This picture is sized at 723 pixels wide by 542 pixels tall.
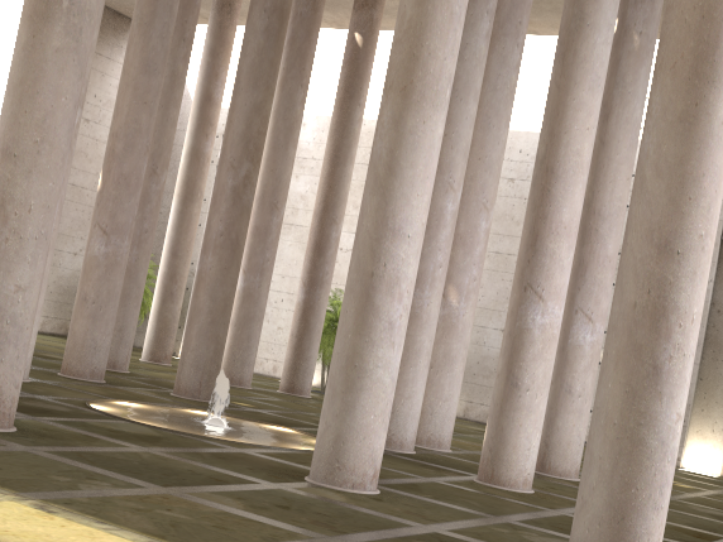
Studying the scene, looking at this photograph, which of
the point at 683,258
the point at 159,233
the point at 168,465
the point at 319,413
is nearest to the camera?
the point at 683,258

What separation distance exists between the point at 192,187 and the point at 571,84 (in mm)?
16380

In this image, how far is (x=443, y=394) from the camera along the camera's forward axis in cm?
1993

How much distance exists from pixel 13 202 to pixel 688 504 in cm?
1211

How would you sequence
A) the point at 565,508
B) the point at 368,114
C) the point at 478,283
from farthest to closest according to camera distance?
the point at 368,114
the point at 478,283
the point at 565,508

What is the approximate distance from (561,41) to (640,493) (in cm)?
856

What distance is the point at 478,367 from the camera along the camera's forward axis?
1220 inches

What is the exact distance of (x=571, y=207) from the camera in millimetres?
16021

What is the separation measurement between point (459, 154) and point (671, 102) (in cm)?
882

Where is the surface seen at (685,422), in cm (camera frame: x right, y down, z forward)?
(816, 382, 2799)

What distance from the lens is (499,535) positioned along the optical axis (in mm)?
11464

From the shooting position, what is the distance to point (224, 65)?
30.9m

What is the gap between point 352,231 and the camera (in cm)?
3367

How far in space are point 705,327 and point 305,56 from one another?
1214cm

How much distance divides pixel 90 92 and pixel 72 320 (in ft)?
53.5

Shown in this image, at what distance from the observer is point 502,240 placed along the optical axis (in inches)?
1228

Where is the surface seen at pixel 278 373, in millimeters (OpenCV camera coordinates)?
(-2522, 3128, 34234)

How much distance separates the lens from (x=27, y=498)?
8852mm

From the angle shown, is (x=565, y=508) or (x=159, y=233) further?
(x=159, y=233)

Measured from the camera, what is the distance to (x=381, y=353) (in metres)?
12.7

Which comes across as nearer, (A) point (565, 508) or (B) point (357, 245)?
(B) point (357, 245)

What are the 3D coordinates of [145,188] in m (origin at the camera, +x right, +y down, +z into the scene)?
(-4.73, -1.80, 24.74)
